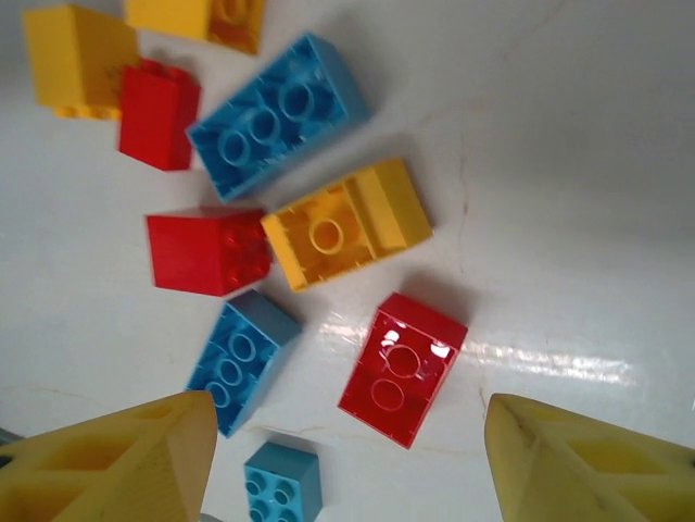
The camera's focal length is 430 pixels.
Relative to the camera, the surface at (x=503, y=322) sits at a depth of 15.7 cm.
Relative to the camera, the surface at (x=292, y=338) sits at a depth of 18.1 cm.
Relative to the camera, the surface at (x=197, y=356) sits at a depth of 22.9 cm.
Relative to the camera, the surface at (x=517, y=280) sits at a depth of 15.1 cm.
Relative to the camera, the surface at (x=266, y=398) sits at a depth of 21.5 cm.
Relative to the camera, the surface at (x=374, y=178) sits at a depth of 14.4 cm.
